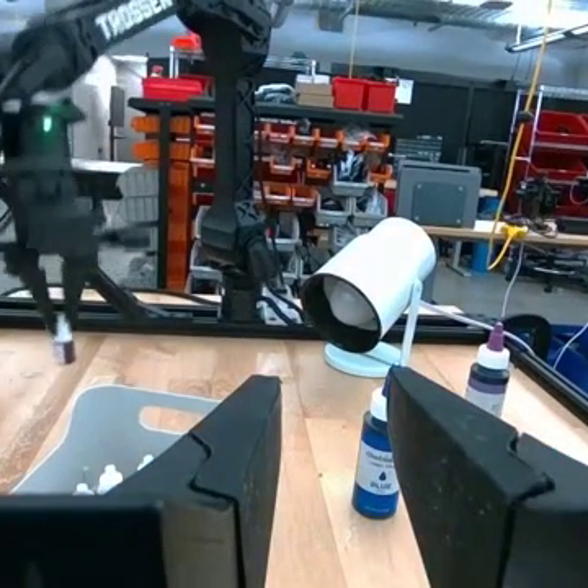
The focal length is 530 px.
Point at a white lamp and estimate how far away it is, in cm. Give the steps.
Pixel: (358, 293)
Opposite edges: (341, 369), (383, 220)
Size in pixels = sqrt((383 - 341)^2 + (369 - 220)^2) = 155 px
Real size ≈ 17.8 cm
Distance = focal length * real size / size in pixels = 530 * 17.8 / 155 = 60.9 cm
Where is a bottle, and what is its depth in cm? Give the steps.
Pixel: (376, 489)
Opposite edges: (375, 389), (375, 518)
Size in pixels = 518 - 389 = 129 px
Real size ≈ 9.5 cm
Distance = focal length * real size / size in pixels = 530 * 9.5 / 129 = 39.0 cm
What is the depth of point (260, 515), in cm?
7.4
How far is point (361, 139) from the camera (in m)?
2.02
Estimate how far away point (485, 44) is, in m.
4.31
